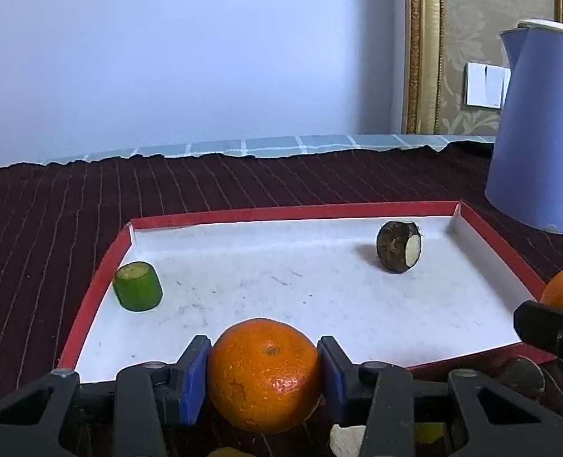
depth check: pixel [78, 84] beyond pixel [111, 162]? Return JSON.
Answer:
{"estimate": true}
Quick one: depth of pixel [389, 142] (cm)? Return JSON.
Answer:
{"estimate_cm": 68.7}
Tell me which of pixel [259, 68] and pixel [392, 408] sits nearer to the lens. Return JSON.
Answer:
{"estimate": "pixel [392, 408]"}
I'm trying to tell which is farther from the camera, pixel [400, 340] or pixel [142, 215]. Return JSON.
Answer:
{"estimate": "pixel [142, 215]"}
Compute the norm of the vector from pixel [400, 340] to pixel [111, 162]. Give it in cm. Return JSON.
Answer:
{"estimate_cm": 50.0}
How far is pixel [259, 68] to pixel [78, 84] (cm)? Return JSON.
Answer:
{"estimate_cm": 43.0}
